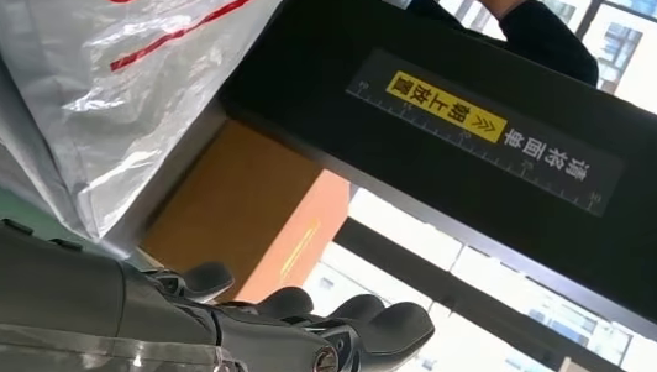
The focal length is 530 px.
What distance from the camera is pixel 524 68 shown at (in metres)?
0.421

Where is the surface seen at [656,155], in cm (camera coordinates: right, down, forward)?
(23.2, -2.2, 39.2)

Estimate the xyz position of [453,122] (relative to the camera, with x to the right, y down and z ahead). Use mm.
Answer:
(94, -48, 410)

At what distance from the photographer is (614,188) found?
0.386 metres

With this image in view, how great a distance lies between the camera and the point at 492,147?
401mm

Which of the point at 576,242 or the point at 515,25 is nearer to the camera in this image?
the point at 576,242

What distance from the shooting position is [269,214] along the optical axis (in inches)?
17.78

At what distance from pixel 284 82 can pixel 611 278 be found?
275 mm

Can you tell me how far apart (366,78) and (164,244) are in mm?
218

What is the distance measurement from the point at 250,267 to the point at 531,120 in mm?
249

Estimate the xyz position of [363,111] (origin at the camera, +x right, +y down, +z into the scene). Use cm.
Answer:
(2.7, -5.8, 41.8)

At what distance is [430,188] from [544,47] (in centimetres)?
86.4

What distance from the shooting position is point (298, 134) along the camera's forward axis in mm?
418

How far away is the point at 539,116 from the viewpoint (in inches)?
16.02

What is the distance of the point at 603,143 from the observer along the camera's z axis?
0.397 m

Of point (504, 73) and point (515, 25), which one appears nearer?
point (504, 73)

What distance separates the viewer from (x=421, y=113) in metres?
0.415

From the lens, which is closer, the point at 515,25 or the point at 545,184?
the point at 545,184

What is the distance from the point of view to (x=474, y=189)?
39.3 cm

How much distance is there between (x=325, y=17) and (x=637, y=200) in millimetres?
273

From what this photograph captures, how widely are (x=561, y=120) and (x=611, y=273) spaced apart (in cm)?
11.4
